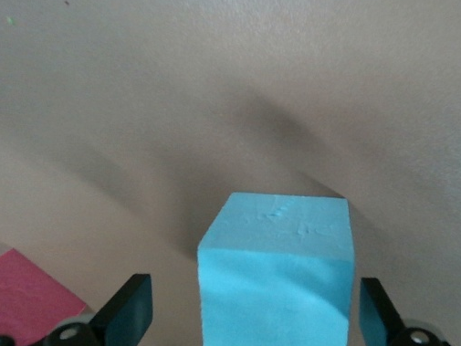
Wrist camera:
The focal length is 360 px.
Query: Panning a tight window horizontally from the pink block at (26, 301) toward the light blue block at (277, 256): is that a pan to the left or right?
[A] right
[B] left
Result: [A]
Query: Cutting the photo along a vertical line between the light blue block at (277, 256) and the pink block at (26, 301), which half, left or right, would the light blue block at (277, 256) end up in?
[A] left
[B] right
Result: [B]
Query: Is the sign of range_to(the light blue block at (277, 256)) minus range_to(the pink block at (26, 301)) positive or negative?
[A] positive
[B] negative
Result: [B]
